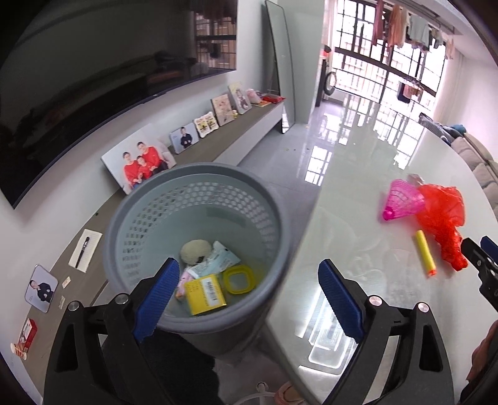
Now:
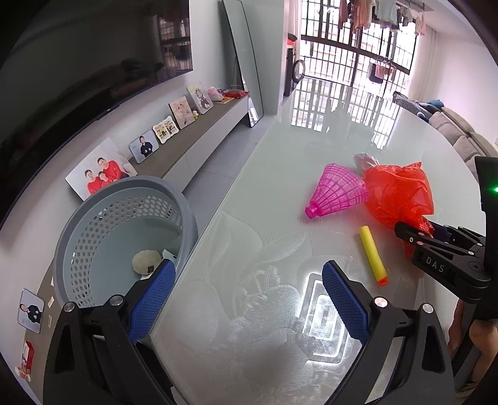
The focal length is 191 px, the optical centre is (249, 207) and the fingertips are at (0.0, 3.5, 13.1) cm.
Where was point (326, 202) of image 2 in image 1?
[398, 208]
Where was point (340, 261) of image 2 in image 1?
[405, 255]
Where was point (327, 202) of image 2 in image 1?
[399, 209]
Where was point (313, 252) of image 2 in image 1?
[390, 246]
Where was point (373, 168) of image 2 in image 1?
[424, 185]
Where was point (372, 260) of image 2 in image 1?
[426, 257]
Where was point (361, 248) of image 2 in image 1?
[417, 246]
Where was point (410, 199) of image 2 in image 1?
[450, 211]
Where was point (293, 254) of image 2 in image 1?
[377, 246]
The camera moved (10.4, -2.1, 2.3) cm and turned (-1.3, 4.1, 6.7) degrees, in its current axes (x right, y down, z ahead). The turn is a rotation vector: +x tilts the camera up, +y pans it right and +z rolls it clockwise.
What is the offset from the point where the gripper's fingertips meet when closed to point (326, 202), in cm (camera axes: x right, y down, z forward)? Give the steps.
In image 1: (398, 208)
Lens distortion: too large to triangulate
Depth by eye ≈ 19.3 cm
Right of the camera ≈ 8.3 cm
Down from the camera ≈ -0.6 cm
Offset = (right, down, depth) - fingertips = (8.3, -0.6, 19.3) - (0.0, 3.5, 13.1) = (8.3, -4.1, 6.2) cm
Would the fingertips close on that exact spot? no
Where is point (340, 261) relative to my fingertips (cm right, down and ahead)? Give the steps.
In image 1: (405, 255)
Lens distortion: too large to triangulate
Depth by eye ≈ 17.3 cm
Right of the camera ≈ 9.3 cm
Down from the camera ≈ 5.4 cm
Offset = (right, down, depth) - fingertips = (9.3, 5.4, 17.3) - (0.0, 3.5, 13.1) = (9.3, 1.9, 4.2) cm
Would the fingertips close on that exact spot? no
